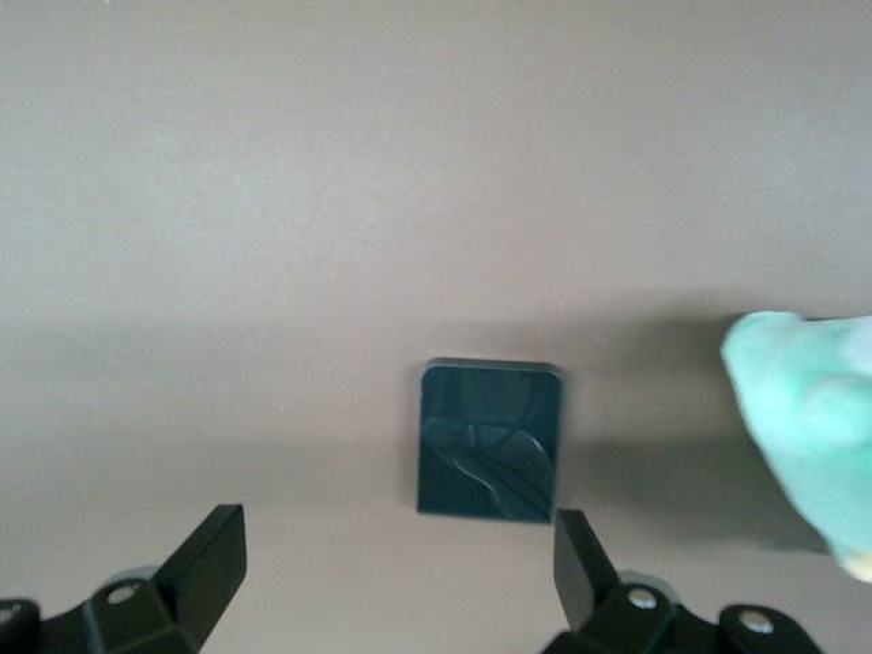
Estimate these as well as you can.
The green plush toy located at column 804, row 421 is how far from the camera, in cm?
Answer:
Around 18.7 centimeters.
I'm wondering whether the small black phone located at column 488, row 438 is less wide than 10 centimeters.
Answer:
Yes
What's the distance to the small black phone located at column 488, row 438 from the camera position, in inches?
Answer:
Roughly 10.8 inches.
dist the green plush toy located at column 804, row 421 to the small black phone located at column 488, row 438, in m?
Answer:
I get 0.139 meters.
